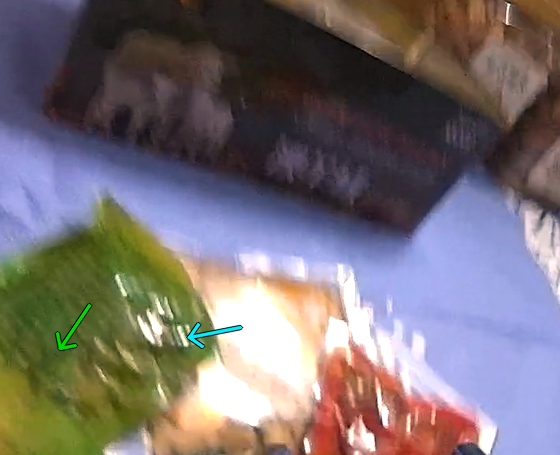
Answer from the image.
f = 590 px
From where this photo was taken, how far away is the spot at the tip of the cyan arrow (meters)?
Roughly 0.167 m.
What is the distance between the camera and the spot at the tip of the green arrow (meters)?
Roughly 0.149 m.
